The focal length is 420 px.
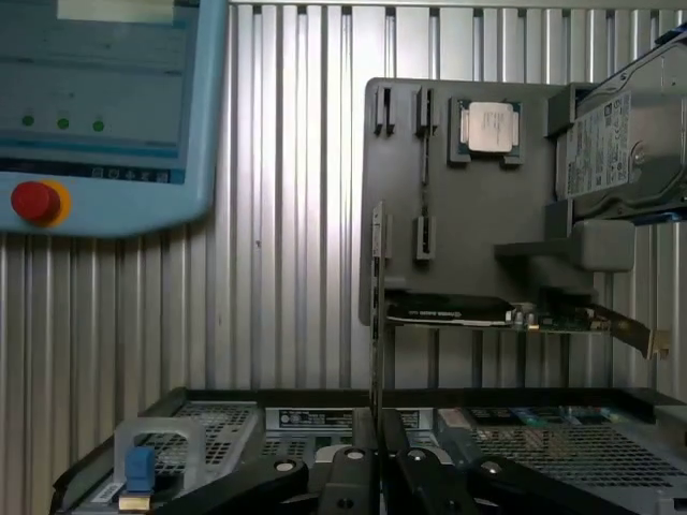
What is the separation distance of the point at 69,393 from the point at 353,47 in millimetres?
398

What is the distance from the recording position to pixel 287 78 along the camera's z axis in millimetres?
376

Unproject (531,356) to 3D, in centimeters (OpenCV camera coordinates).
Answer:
(17.2, 8.6, 38.2)

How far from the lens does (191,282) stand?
37.5 centimetres

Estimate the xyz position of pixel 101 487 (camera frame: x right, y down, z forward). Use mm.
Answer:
(-131, 123, 227)

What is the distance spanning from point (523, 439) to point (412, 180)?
22.1 cm

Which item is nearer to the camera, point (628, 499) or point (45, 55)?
point (628, 499)

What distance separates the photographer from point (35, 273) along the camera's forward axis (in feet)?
1.22

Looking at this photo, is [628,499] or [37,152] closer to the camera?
[628,499]

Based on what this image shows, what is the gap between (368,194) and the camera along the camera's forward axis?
0.37 metres

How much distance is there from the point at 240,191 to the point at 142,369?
7.11 inches

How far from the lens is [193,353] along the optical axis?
373 millimetres

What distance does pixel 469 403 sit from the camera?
0.36 m

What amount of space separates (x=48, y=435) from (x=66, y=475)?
197 millimetres

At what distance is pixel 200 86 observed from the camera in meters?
0.34

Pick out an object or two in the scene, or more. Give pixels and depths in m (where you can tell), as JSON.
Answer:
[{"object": "processor chip", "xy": [492, 127], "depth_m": 0.357}, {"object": "ram", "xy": [377, 311]}, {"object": "hard drive", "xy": [617, 150], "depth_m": 0.284}, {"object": "holder", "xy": [472, 215], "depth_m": 0.371}, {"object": "red stop button", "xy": [34, 202], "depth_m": 0.314}, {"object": "teach pendant", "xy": [97, 107], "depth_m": 0.342}]

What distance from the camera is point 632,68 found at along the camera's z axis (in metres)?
0.27
